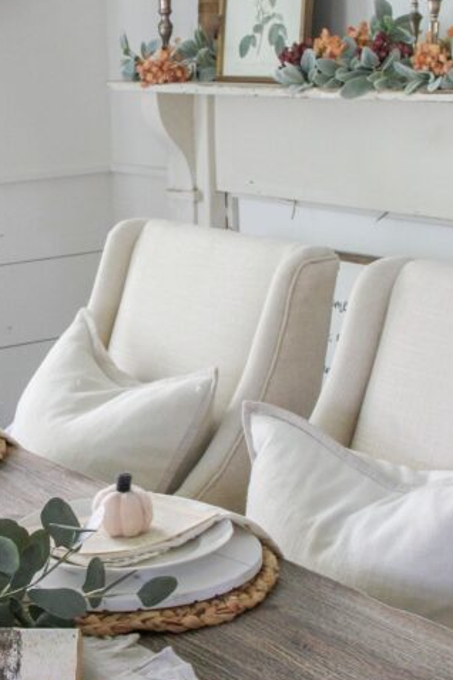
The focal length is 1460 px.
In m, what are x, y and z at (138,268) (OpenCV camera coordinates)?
(-0.17, -0.14, 2.84)

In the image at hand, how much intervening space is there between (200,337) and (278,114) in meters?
1.05

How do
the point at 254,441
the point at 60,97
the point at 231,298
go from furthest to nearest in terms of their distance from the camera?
the point at 60,97 > the point at 231,298 > the point at 254,441

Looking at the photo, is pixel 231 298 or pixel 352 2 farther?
pixel 352 2

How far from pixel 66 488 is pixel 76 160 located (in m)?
2.40

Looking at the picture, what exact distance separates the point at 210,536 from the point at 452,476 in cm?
36

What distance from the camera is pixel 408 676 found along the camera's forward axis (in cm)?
147

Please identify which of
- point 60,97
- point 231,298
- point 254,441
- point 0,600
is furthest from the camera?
point 60,97

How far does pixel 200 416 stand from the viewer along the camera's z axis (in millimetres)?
2373

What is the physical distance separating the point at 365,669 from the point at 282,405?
3.42 feet

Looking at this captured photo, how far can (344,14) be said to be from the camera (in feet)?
11.3

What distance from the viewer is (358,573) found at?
1872 millimetres

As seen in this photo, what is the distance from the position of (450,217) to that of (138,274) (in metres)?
0.72

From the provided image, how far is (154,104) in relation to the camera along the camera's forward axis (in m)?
3.77

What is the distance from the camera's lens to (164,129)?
12.5 ft

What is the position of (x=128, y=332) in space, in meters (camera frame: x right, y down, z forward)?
(-0.19, -0.01, 2.79)

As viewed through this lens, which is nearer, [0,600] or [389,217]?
[0,600]

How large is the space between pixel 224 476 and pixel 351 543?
22.5 inches

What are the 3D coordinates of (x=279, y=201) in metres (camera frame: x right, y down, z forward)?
(0.13, -0.34, 3.64)

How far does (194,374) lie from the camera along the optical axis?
242 centimetres

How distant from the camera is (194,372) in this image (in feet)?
8.28

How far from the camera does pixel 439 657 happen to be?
1.51 m

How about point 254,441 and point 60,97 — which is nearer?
point 254,441
